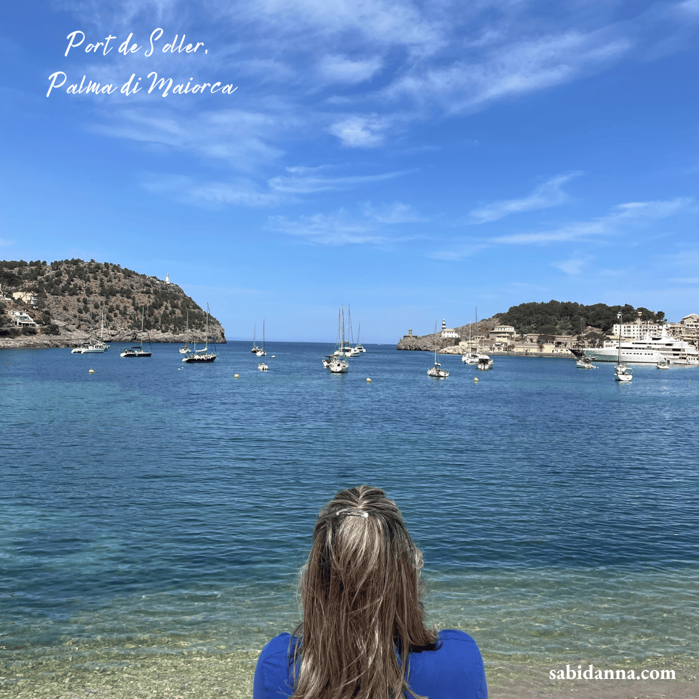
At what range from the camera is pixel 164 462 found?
22969 mm

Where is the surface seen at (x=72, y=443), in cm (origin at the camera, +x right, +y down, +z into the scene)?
(-1314, 443, 2633)

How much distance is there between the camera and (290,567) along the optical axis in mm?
11836

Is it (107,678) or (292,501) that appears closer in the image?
(107,678)

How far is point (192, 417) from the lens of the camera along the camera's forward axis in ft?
121

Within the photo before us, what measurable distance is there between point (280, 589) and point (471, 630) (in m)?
3.73

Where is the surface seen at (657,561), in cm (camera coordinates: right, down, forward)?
(702, 482, 1265)

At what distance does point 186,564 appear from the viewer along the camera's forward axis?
39.1ft

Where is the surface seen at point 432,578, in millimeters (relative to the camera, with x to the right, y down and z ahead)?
(1691, 4666, 11305)

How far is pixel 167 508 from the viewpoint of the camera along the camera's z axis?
16.3 m

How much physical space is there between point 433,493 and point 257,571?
27.3ft

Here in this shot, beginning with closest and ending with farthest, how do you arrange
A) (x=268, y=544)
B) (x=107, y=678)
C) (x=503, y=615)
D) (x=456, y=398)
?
1. (x=107, y=678)
2. (x=503, y=615)
3. (x=268, y=544)
4. (x=456, y=398)

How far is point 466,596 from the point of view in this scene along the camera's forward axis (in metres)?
10.5

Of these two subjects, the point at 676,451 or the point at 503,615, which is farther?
the point at 676,451

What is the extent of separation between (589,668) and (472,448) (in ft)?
65.6

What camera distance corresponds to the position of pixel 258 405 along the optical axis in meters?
45.1

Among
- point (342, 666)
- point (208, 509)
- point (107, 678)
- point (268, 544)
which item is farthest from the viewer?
point (208, 509)

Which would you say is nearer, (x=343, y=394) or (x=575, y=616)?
(x=575, y=616)

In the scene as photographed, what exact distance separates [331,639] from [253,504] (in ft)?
50.3

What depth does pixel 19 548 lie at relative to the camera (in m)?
12.7

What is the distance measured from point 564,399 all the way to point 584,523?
1771 inches

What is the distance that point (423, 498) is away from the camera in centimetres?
1786

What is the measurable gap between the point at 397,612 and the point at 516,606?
29.7ft
